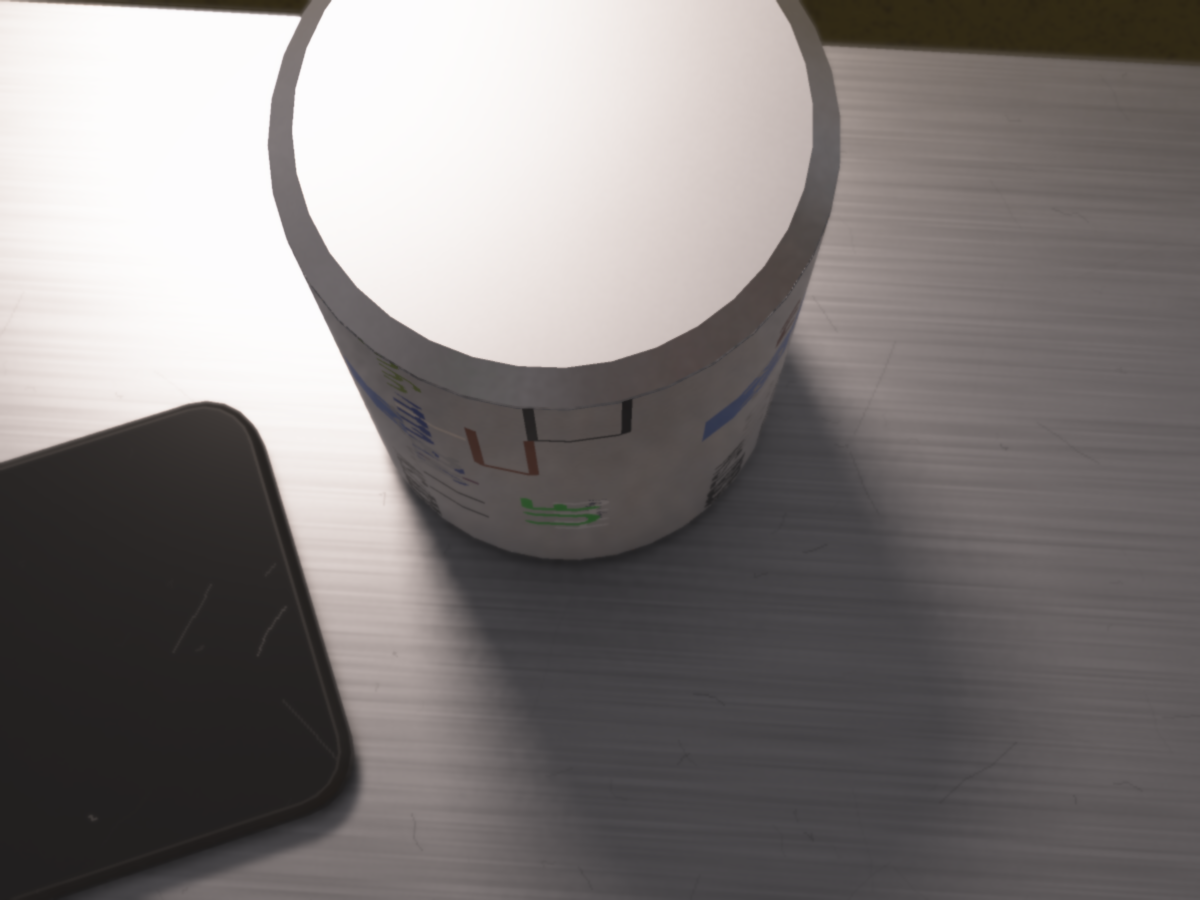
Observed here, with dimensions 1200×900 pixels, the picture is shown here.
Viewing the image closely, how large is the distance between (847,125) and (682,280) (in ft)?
0.44

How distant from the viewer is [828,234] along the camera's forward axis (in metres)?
0.35

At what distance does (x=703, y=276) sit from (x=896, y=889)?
0.449ft

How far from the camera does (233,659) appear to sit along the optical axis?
324 millimetres

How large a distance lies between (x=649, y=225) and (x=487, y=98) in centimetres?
2.7

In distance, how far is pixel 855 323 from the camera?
347 millimetres

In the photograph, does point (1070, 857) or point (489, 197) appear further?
point (1070, 857)

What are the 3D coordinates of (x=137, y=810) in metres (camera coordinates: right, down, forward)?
(-0.078, 0.061, 0.318)

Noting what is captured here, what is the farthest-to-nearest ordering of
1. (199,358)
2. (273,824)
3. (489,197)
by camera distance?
(199,358), (273,824), (489,197)

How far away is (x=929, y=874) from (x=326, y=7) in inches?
7.02

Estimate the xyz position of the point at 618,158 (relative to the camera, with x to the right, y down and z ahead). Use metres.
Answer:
(0.002, -0.037, 0.237)

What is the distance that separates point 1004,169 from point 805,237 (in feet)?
0.43

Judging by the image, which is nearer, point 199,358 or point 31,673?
point 31,673

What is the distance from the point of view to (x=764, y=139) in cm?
23.8

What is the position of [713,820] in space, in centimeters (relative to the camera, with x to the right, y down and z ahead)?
(2.0, 6.4, 32.6)

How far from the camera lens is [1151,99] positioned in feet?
1.17

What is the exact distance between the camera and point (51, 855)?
0.32 m

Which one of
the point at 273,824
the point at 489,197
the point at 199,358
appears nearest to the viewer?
the point at 489,197

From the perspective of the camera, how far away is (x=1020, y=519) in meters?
0.34

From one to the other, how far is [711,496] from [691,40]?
104mm

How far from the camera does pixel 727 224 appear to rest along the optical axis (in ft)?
0.77

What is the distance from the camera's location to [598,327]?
0.761 feet
